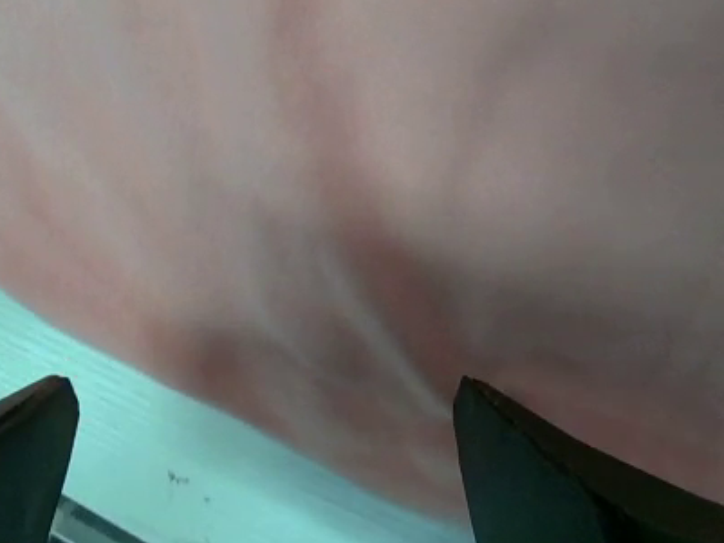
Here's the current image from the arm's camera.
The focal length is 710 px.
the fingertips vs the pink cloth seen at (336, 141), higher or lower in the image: lower
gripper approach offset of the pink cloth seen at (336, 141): 3.9 cm
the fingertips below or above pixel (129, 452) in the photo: above
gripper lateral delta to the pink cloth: 1.5 cm right
